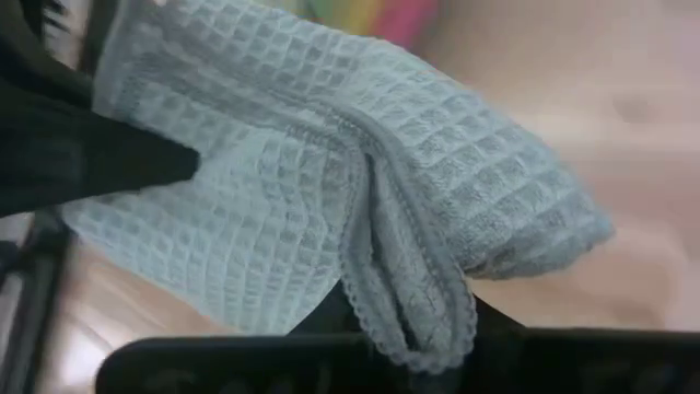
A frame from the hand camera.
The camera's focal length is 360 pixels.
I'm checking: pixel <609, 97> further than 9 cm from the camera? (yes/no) yes
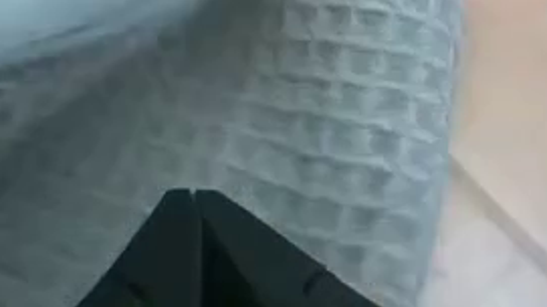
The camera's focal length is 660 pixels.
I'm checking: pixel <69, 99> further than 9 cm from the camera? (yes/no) yes
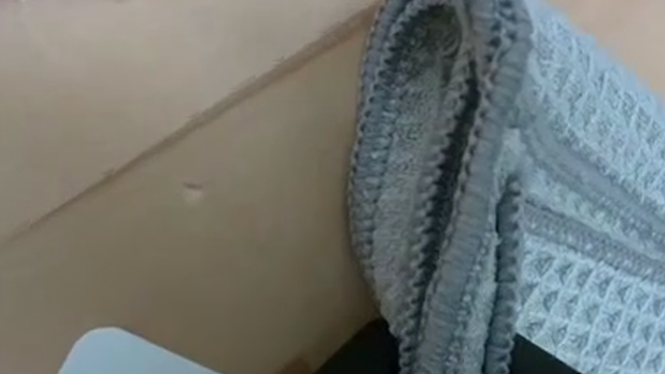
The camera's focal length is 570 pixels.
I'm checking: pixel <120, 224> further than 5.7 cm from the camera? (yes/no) yes
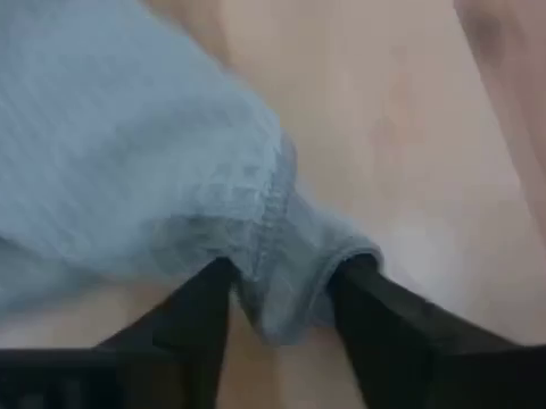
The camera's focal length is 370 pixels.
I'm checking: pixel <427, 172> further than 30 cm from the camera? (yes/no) no
